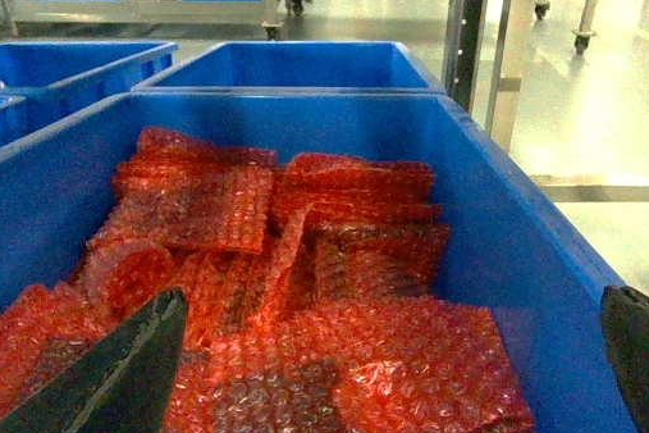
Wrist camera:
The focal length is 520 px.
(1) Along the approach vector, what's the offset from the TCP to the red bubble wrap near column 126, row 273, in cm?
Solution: 18.7 centimetres.
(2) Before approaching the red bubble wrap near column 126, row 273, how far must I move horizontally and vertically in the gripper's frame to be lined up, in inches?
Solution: Left by 6.1 inches, then down by 5.7 inches.
